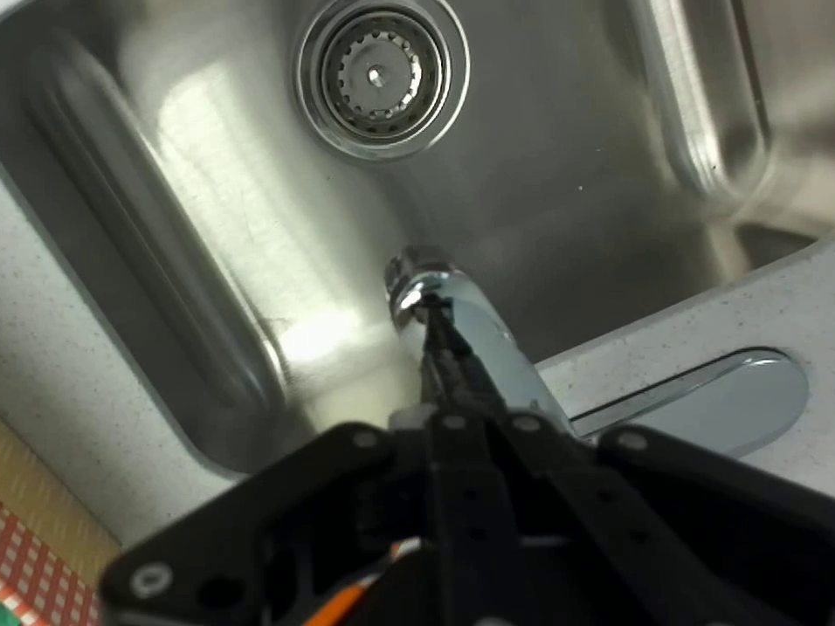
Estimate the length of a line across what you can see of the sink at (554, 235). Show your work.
Real span ≈ 40.2 cm
Opposite edges: (40, 235), (833, 235)
Apparent span = 833 - 40 = 793 px
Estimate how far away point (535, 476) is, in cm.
10.9
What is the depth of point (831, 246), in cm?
32.1
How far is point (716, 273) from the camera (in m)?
0.366
